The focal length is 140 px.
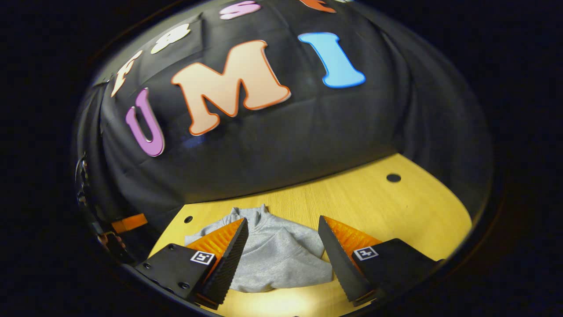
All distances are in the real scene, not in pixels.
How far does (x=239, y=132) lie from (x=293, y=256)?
434 mm

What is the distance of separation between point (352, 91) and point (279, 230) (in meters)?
0.544

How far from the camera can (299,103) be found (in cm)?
40.6

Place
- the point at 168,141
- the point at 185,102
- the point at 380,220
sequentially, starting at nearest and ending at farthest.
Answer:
the point at 380,220, the point at 185,102, the point at 168,141

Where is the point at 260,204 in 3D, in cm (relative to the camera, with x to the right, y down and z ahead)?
(-8.2, 18.1, 50.0)

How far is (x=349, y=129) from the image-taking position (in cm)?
43.5

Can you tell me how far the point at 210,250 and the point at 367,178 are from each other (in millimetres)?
504

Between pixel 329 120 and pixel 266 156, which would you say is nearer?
pixel 329 120

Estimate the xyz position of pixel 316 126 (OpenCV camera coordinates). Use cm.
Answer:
(11.4, -13.1, 43.7)

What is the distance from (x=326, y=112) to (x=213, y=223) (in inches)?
23.65

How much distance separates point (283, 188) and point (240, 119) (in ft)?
1.103

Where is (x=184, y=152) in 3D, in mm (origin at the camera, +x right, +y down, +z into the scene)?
(-385, -41, 462)

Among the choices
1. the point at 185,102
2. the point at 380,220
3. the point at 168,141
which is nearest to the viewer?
the point at 380,220

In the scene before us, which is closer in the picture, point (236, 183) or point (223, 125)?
point (223, 125)

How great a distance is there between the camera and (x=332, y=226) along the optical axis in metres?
0.117

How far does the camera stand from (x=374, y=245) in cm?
7.1

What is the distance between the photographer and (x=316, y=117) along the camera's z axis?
0.425m

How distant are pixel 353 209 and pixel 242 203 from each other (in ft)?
1.375

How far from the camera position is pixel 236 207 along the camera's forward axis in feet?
1.736

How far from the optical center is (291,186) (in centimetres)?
54.8

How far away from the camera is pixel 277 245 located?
0.294 meters

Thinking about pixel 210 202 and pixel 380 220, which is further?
pixel 210 202

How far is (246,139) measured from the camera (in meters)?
0.458
